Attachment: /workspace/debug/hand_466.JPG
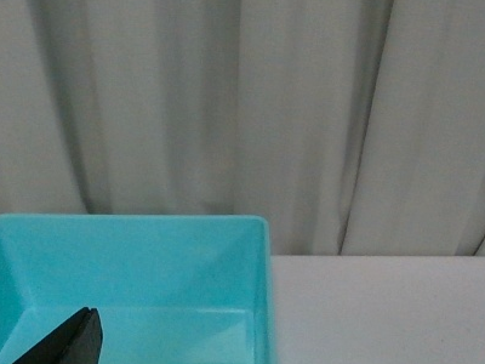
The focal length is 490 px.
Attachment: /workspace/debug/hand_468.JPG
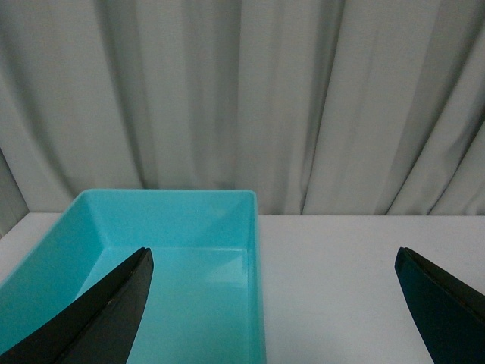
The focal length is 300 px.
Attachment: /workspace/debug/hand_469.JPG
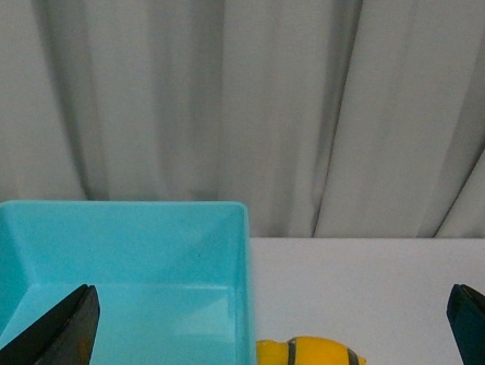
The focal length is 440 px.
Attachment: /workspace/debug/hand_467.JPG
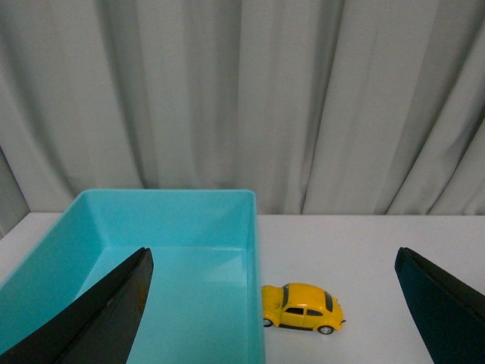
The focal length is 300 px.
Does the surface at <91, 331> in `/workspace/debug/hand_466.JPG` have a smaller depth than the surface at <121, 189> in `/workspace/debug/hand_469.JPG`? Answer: yes
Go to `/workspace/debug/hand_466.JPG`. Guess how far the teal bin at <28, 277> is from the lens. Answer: 44.2cm
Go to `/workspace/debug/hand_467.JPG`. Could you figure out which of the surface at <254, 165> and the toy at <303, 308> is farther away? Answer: the surface at <254, 165>
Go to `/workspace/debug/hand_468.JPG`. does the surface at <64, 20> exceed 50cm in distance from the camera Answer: no
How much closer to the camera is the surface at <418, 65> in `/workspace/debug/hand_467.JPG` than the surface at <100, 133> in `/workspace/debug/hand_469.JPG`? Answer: 6.5cm
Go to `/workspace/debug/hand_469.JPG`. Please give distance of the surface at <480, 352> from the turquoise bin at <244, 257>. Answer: 28.0cm
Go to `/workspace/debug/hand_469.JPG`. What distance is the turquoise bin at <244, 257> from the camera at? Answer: 36.6cm
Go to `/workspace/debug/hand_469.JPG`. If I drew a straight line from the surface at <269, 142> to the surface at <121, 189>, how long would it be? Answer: 17.5cm
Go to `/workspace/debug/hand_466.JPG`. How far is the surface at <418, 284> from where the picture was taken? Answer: 50.7cm
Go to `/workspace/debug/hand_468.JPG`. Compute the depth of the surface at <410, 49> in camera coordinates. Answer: 38.0cm
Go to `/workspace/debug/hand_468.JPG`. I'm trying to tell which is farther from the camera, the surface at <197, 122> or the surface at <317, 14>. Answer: the surface at <197, 122>
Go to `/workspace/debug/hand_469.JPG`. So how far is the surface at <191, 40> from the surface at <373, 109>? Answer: 19.5cm
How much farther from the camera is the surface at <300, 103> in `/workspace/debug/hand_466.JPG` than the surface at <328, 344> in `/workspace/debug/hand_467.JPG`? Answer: 10.7cm
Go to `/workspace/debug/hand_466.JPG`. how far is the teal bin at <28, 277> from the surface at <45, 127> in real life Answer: 13.9cm
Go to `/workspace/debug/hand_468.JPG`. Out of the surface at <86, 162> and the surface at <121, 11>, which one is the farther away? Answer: the surface at <86, 162>
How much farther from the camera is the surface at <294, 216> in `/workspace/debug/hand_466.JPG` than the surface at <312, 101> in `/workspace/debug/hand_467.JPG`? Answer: 7.9cm
